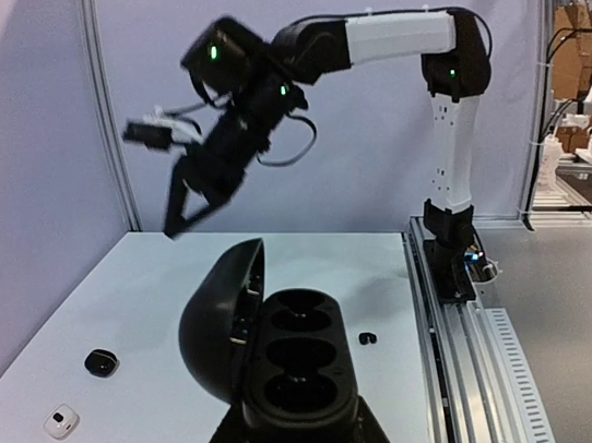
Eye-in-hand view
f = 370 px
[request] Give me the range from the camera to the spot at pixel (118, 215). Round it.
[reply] Looks like 92 centimetres.
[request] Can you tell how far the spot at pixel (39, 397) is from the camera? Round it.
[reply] Its depth is about 45 centimetres.
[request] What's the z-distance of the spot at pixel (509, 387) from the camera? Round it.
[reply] The depth is 42 centimetres.
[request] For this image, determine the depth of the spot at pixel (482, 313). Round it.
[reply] 56 centimetres, roughly.
